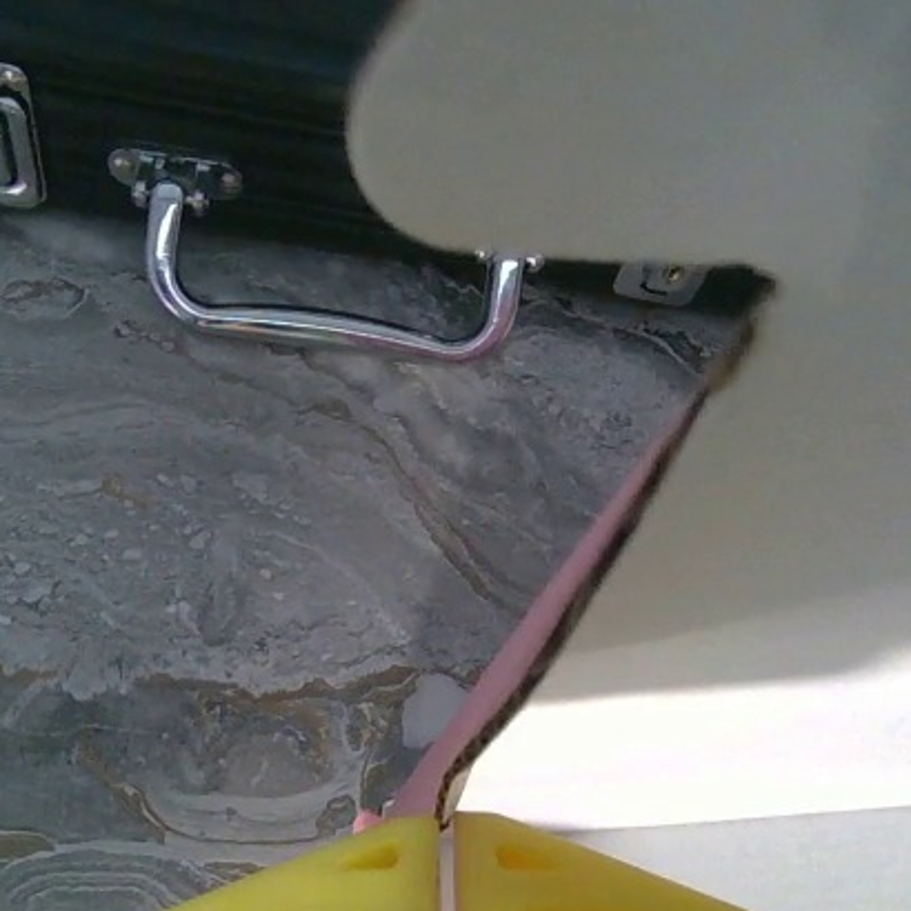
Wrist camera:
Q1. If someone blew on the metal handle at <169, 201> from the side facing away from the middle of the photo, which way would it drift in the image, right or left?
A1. right

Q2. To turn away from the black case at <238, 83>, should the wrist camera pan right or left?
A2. right

